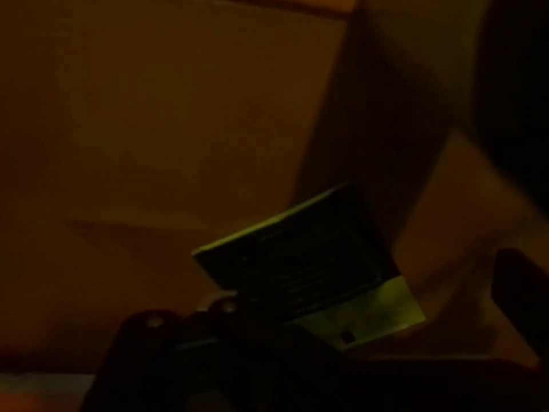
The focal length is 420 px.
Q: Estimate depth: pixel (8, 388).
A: 18 centimeters
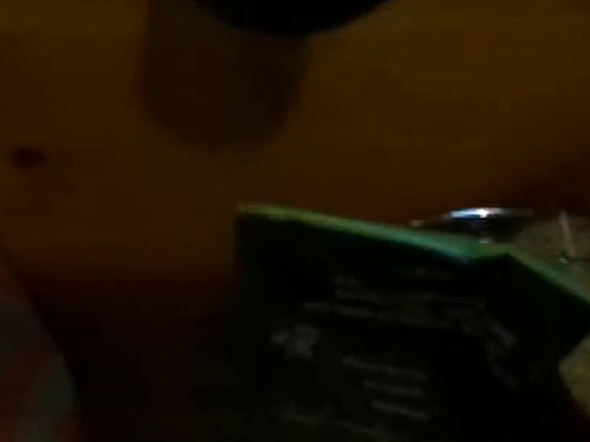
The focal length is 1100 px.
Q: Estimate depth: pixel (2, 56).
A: 31 centimeters
